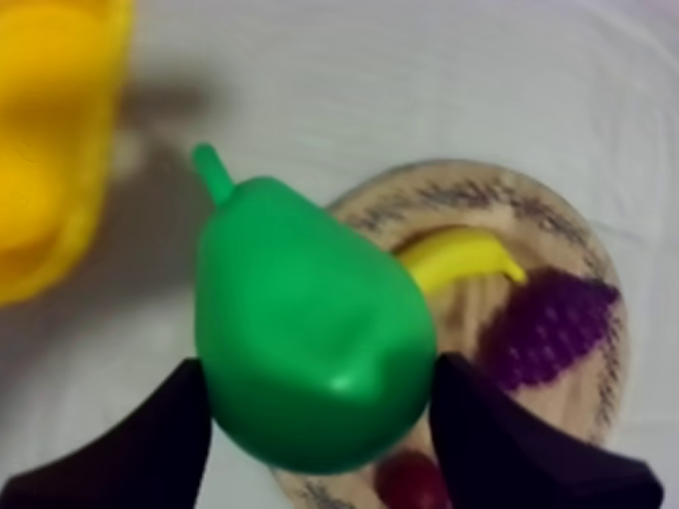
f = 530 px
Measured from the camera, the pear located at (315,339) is 11.8 cm away.
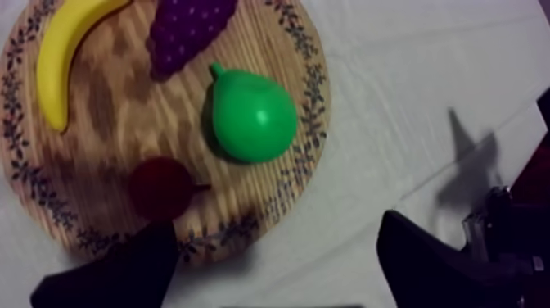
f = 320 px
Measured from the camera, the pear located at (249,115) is 22.8 cm away.
